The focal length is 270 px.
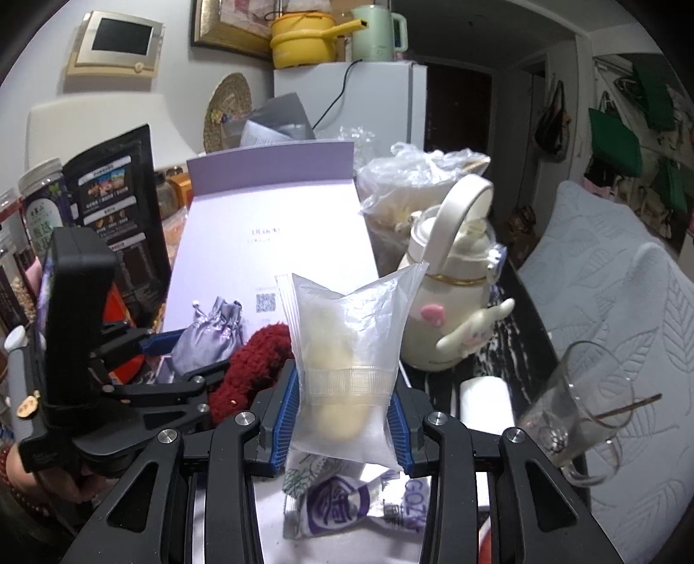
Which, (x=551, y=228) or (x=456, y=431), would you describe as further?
(x=551, y=228)

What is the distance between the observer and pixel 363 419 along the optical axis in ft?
0.33

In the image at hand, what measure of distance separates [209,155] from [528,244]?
87.43 inches

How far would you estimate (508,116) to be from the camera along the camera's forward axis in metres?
2.14

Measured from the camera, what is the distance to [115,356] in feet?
0.44

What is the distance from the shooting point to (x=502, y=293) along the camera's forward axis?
39.3 centimetres

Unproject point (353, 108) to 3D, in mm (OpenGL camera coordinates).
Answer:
(38, 597, -700)

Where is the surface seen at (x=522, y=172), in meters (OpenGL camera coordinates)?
(1.908, 1.304, -2.135)

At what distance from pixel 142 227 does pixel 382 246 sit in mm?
312

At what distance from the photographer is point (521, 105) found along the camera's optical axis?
1837 mm

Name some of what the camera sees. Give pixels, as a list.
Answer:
- clear packet [347, 347]

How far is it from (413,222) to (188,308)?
233 mm

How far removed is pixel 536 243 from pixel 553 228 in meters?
1.44

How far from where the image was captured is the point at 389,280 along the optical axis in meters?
0.10

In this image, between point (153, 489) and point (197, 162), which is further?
point (197, 162)

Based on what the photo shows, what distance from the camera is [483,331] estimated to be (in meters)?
0.21

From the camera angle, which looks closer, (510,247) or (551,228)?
(551,228)

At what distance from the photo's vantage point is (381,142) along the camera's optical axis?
75.8 centimetres
